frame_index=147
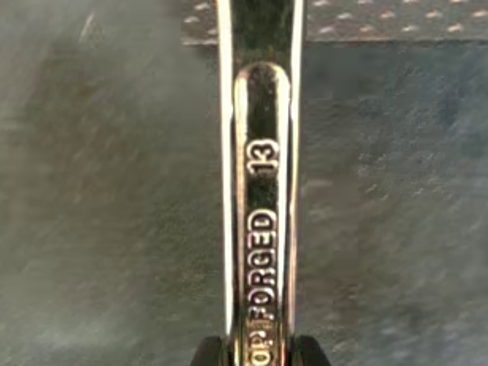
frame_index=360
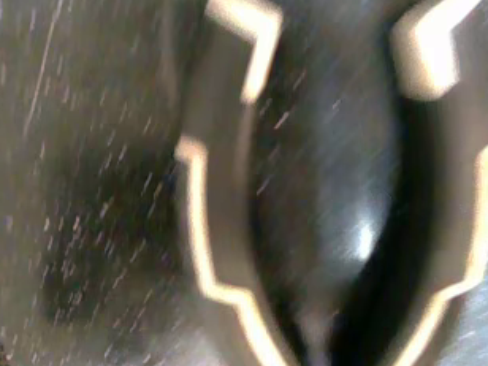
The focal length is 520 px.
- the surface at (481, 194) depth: 9 cm
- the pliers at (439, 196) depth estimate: 9 cm
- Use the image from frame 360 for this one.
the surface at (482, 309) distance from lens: 11 cm
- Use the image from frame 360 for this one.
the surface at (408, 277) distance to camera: 10 cm
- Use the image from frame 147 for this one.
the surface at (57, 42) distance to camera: 42 cm
